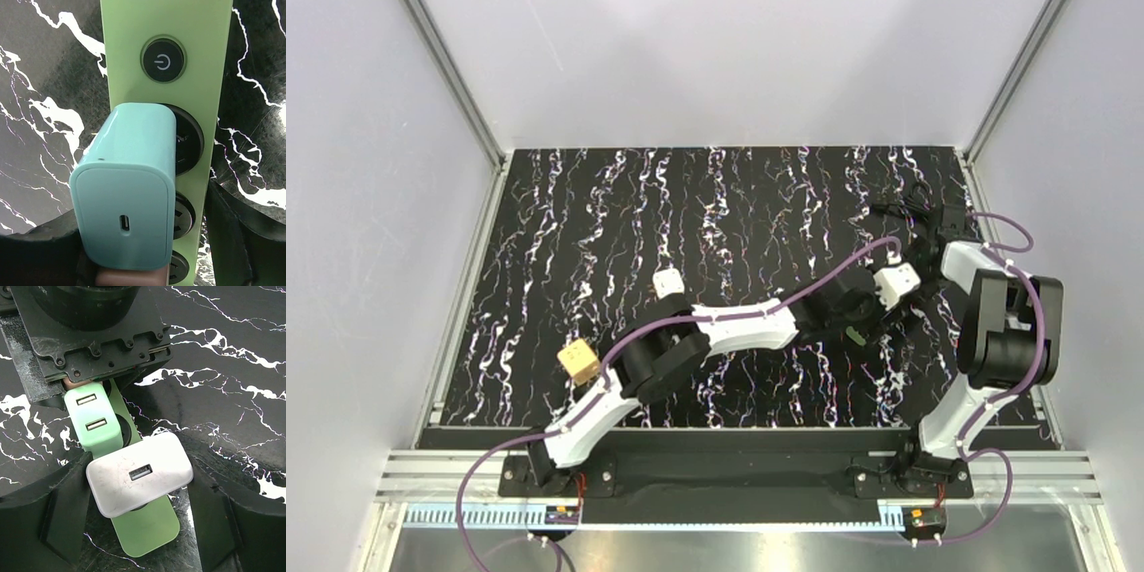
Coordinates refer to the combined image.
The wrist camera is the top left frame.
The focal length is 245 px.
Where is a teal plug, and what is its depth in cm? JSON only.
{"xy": [130, 187], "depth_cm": 6.7}
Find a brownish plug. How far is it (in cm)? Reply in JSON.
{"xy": [130, 283], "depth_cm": 8.4}
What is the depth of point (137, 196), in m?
0.07
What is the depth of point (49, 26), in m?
0.13
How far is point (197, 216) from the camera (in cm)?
13.2
